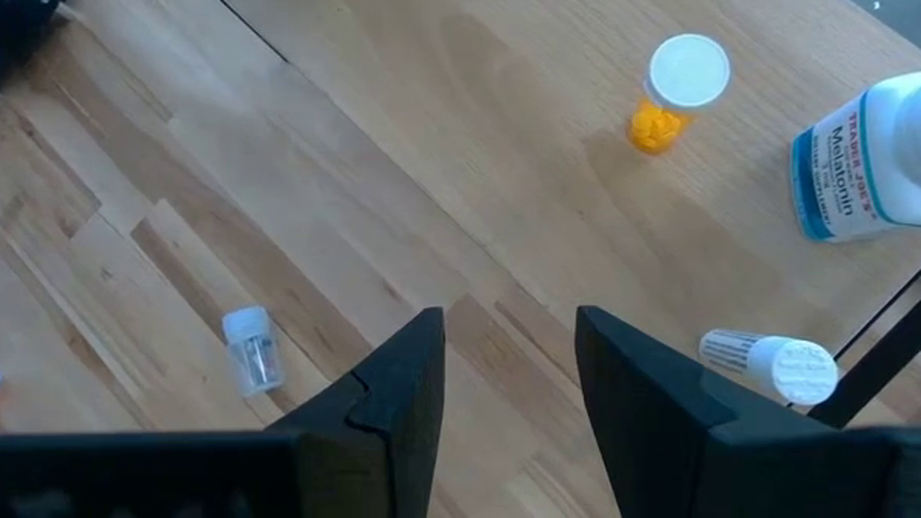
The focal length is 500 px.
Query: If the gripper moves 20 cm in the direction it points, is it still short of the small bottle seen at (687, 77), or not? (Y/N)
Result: N
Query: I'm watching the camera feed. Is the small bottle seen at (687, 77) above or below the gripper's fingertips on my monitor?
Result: above
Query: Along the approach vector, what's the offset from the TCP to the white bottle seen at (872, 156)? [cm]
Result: 6.5 cm
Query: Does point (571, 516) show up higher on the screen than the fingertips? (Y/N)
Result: N
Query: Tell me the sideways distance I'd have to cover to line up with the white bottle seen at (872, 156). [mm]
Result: 121 mm to the right
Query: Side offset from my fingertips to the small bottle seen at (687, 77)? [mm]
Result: 64 mm to the right
